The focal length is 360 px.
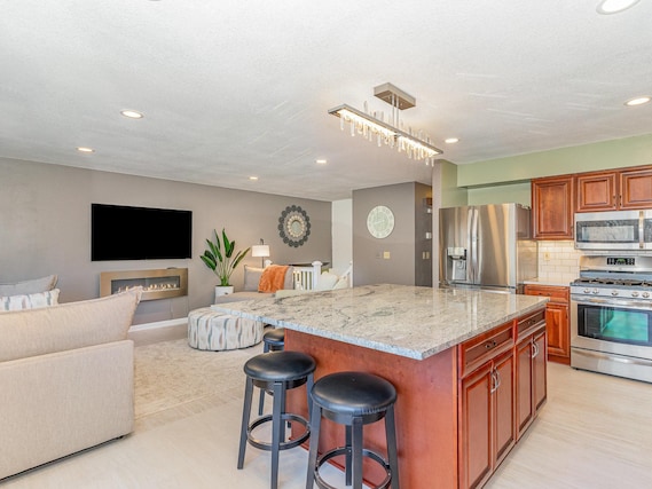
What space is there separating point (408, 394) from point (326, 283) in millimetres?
3105

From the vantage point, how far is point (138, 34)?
191 cm

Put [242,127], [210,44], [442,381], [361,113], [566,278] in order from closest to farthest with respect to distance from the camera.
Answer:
[442,381]
[210,44]
[361,113]
[242,127]
[566,278]

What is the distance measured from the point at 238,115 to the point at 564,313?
3798 mm

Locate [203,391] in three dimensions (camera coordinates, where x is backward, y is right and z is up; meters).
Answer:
(-3.29, -1.10, -1.32)

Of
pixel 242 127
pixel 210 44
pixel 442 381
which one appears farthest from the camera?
pixel 242 127

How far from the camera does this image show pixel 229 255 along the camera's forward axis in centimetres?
660

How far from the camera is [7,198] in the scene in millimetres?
4589

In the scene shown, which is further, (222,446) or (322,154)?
(322,154)

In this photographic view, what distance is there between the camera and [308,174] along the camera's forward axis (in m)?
5.48

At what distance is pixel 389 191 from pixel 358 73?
4416 mm

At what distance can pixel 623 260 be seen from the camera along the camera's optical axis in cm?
373

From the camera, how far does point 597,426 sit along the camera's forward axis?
2495 millimetres

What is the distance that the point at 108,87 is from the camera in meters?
2.54

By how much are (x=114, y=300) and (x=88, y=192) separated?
3477mm

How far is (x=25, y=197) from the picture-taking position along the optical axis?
4714 millimetres

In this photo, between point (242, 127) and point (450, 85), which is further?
point (242, 127)

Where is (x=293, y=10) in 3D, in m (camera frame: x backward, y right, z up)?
(-1.69, -0.15, 1.09)

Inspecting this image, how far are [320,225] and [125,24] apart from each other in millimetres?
6736

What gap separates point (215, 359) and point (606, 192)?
182 inches

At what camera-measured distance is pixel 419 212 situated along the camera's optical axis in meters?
6.37

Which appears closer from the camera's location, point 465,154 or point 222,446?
point 222,446

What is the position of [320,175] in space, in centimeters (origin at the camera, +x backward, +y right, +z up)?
(-557, -8, 106)
